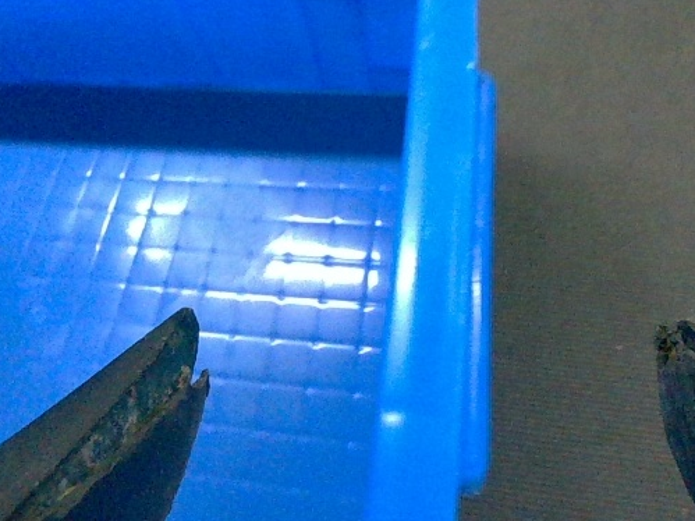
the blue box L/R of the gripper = left
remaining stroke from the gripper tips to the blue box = 0.248 m
